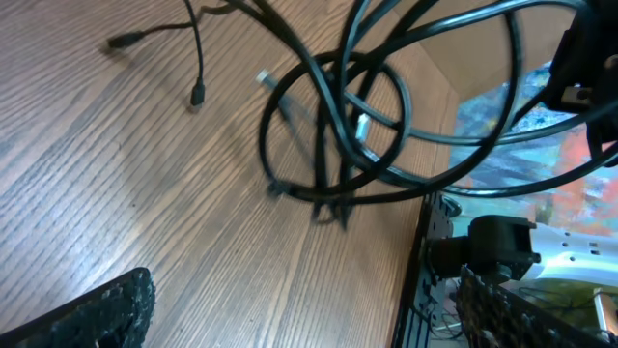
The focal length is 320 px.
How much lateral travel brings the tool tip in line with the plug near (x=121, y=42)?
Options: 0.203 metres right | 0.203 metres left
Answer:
0.203 metres left
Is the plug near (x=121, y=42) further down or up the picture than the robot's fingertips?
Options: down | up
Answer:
up
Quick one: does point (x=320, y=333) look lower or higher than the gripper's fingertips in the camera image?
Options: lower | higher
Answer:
lower
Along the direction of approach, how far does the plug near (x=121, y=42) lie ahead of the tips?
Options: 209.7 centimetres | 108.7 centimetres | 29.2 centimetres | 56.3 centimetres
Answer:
29.2 centimetres
